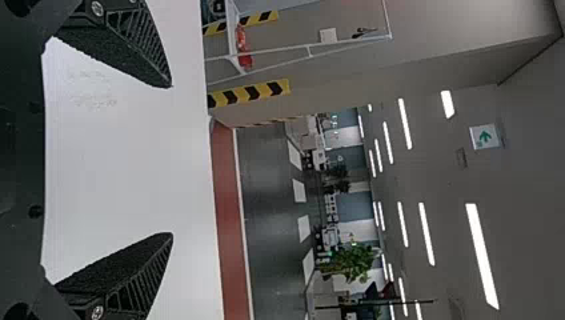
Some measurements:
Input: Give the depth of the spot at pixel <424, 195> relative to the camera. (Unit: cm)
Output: 579 cm
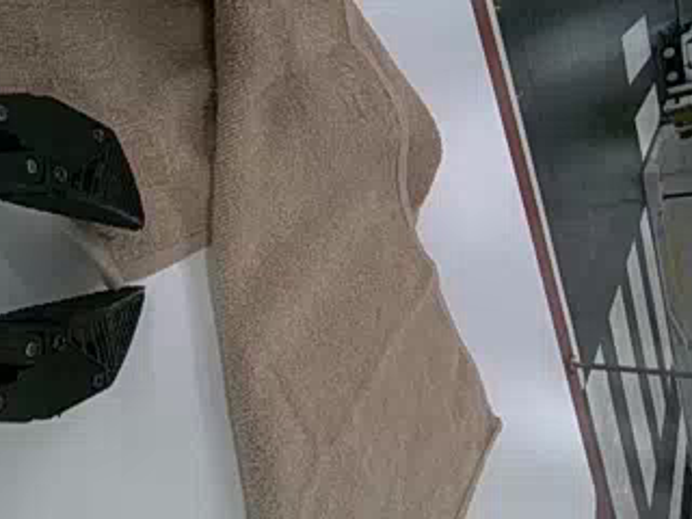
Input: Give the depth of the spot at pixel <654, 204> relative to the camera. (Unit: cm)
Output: 616 cm
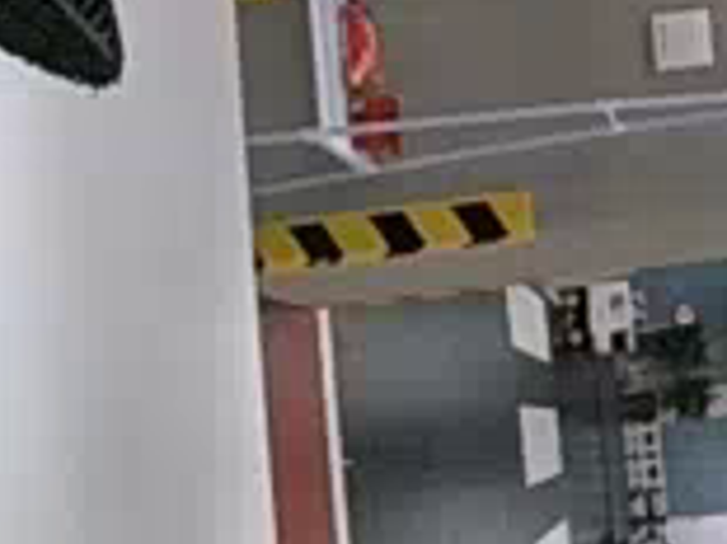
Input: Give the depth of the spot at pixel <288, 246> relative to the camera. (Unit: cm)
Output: 240 cm
